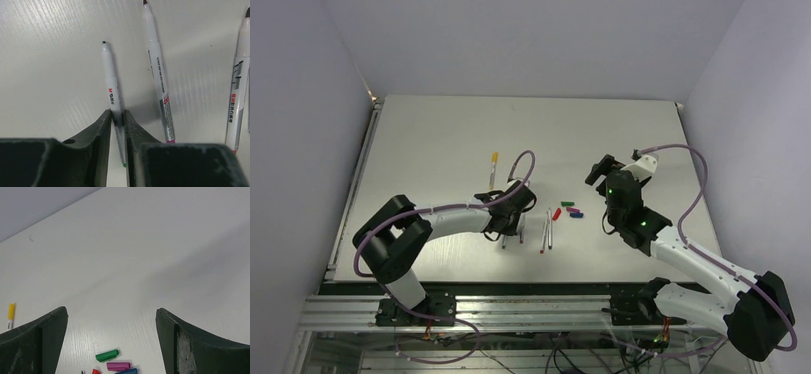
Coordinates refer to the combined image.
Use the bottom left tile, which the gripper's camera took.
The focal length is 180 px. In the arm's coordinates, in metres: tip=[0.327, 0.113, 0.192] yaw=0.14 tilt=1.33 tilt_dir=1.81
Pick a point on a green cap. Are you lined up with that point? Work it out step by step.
Green cap: pixel (107, 355)
Where the gripper would land, going straight down: (156, 341)
Offset right in the image ≈ -0.087 m
Offset up in the image ≈ -0.020 m
Image right, in the arm's axes = (cos(yaw), sin(yaw)) = (cos(0.14), sin(0.14)) = (0.990, 0.140)
Image up, in the arm's axes = (-sin(yaw), cos(yaw)) = (-0.140, 0.990)
Move = offset right · image right + offset up · image up = -0.087 · (0.990, 0.140) + (-0.020) · (-0.140, 0.990) = (-0.083, -0.032) m
New position = tip + move = (0.327, 0.113) + (-0.083, -0.032) = (0.244, 0.081) m
Distance to move = √((-0.083)² + (-0.032)²) = 0.089 m
Lined up (within 0.02 m)? 0.089 ≥ 0.02, so no
